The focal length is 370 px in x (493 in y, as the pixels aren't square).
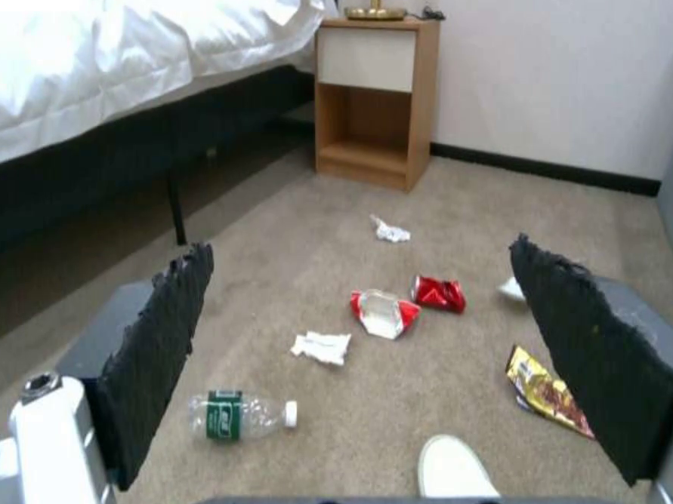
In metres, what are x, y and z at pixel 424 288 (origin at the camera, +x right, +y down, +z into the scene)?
(0.205, 0.064, 0.858)

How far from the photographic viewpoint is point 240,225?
3.854 ft

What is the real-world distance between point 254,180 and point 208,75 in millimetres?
469

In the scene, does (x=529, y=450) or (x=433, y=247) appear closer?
(x=529, y=450)

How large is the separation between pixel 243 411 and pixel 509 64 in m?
1.372

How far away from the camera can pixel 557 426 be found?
0.628 meters

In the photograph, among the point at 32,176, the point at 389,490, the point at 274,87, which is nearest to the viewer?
the point at 389,490

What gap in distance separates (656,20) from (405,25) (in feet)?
2.613

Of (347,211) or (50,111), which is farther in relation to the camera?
(347,211)

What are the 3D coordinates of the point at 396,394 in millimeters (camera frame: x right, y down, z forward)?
(111, 199, 679)

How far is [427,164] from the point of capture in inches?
62.62

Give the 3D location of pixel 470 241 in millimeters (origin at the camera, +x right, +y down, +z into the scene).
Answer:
(404, -23, 1102)

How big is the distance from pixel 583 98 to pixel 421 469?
128.7 cm

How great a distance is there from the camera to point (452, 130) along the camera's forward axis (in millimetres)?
1598

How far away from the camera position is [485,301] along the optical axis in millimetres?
885

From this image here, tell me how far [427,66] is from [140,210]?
1.094 meters

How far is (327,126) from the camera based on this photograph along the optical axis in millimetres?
1514

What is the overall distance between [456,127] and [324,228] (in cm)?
78.0

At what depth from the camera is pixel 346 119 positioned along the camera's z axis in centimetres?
164.3

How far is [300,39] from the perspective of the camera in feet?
4.041

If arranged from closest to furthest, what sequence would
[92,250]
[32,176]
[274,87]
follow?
[32,176] < [92,250] < [274,87]

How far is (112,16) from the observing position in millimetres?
724

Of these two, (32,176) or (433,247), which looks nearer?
(32,176)
